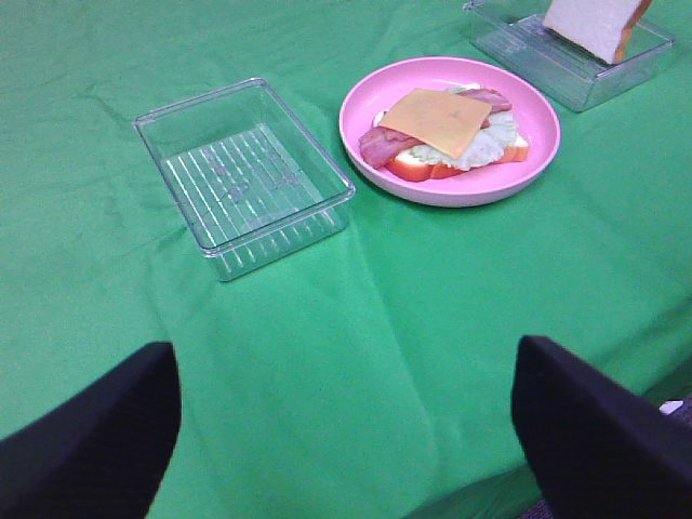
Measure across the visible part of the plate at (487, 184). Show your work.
Real size ~ 20.8 cm
Edges: (340, 131), (559, 131)
Size in the image = 559 - 340 = 219 px
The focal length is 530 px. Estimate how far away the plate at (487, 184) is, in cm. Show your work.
Depth = focal length * real size / size in the image = 530 * 20.8 / 219 = 50.3 cm
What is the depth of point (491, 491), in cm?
35.3
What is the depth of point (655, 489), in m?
0.07
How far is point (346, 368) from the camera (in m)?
0.39
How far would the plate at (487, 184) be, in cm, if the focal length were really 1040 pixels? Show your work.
Depth = focal length * real size / size in the image = 1040 * 20.8 / 219 = 98.8 cm
